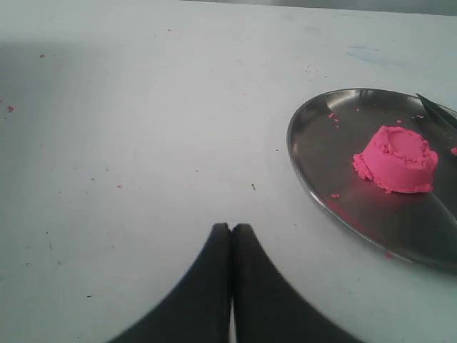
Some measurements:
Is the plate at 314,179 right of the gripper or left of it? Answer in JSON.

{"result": "right"}

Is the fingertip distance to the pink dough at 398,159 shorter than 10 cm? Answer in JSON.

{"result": false}

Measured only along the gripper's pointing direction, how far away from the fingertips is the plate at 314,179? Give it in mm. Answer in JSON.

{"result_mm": 196}

